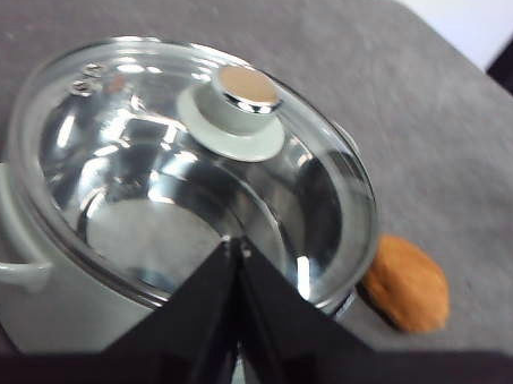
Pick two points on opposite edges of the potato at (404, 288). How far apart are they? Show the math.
True size ~ 6.3 cm
Endpoints: (382, 311), (433, 261)
Apparent size = sqrt((433 - 382)**2 + (311 - 261)**2) = 71 px
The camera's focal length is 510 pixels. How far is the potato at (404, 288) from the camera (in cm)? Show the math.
Distance from the camera = focal length * true size / apparent size = 510 * 6.3 / 71 = 45.3 cm
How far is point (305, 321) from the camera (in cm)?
8.7
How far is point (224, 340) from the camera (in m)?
0.104
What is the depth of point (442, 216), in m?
0.617
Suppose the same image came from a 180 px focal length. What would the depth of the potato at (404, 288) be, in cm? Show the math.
Distance from the camera = focal length * true size / apparent size = 180 * 6.3 / 71 = 16.0 cm
